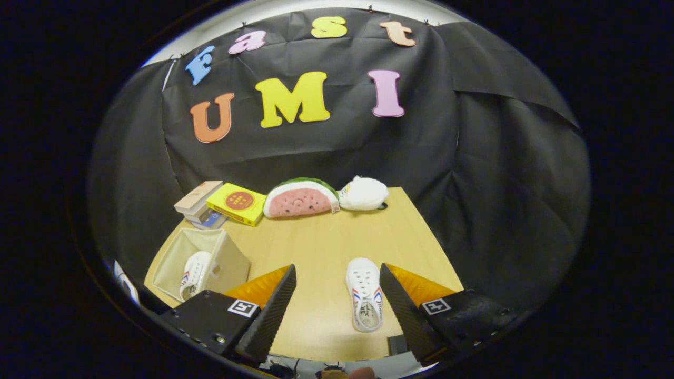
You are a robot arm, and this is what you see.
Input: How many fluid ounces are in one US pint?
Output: There are 16 US fluid ounces in one US pint.
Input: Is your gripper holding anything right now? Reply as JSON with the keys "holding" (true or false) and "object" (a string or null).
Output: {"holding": false, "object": null}
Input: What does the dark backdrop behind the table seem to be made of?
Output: It seems to be made of black fabric, with visible folds and creases.
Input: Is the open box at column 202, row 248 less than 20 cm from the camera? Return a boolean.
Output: false
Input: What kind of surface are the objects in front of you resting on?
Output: They are resting on a light brown, wood-look tabletop.
